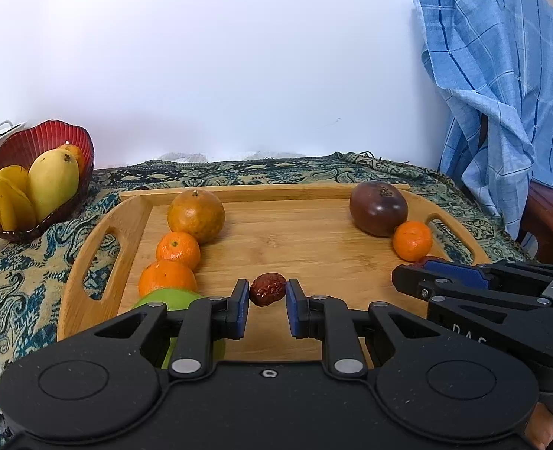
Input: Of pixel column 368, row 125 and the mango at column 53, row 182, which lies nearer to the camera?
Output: the mango at column 53, row 182
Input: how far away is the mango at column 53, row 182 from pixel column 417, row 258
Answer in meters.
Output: around 0.406 meters
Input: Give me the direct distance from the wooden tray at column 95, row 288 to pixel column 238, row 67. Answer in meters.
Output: around 0.442 meters
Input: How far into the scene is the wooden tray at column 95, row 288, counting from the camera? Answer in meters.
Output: around 0.201 meters
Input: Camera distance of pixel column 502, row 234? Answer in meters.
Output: around 0.328 meters
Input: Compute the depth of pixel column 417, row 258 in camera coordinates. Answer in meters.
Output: around 0.235 meters
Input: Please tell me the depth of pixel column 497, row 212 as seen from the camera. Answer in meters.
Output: around 0.424 meters
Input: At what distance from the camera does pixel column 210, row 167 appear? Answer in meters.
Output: around 0.451 meters
